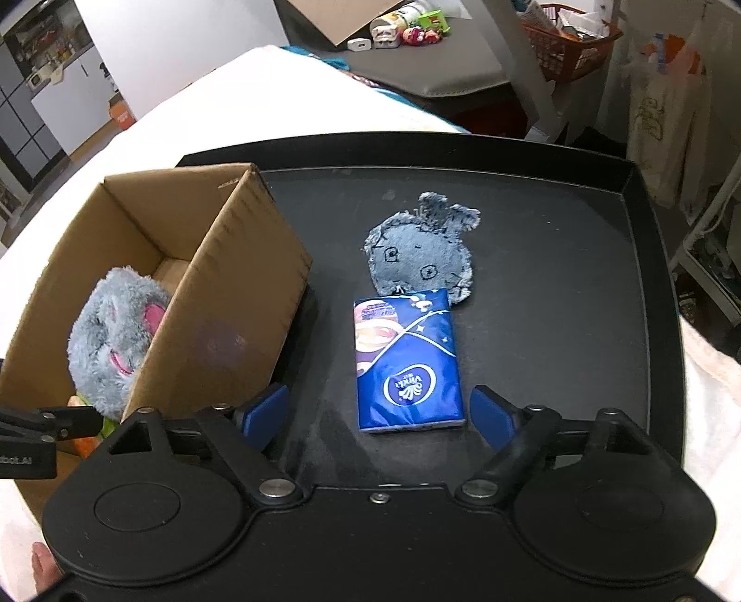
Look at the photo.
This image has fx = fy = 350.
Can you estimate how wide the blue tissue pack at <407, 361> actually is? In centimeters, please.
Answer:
That'd be about 5.0 centimeters.
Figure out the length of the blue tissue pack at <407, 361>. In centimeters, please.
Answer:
7.0 centimeters.
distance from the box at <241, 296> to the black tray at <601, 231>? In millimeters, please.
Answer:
I get 233 millimeters.
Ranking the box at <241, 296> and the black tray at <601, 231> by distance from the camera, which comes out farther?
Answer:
I'd go with the black tray.
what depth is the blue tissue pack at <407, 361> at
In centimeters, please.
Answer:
16.5 centimeters.
